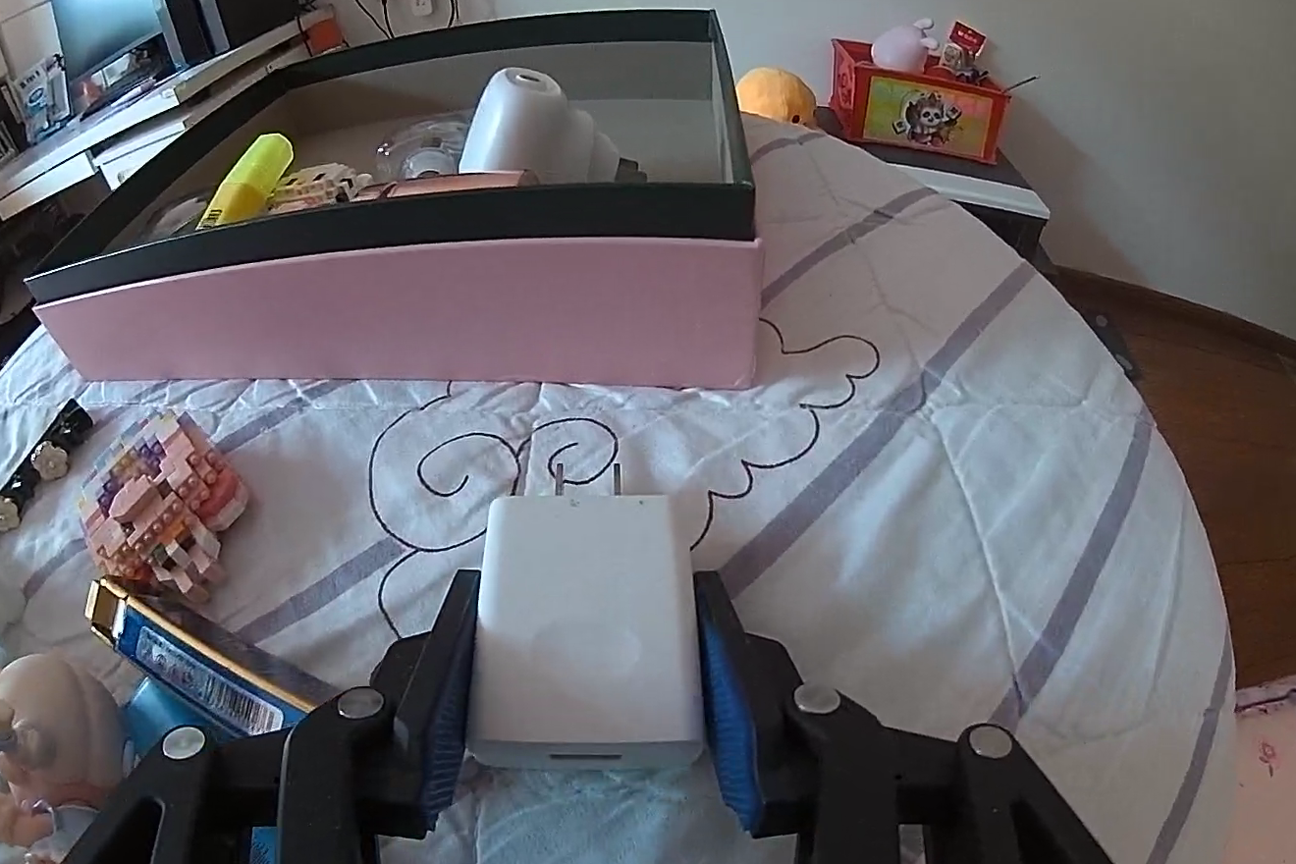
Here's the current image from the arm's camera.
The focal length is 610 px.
the pink box at x=553, y=308 to the white square plastic charger block at x=585, y=646 dist:
8.5 centimetres
true width of the white square plastic charger block:
3.7 centimetres
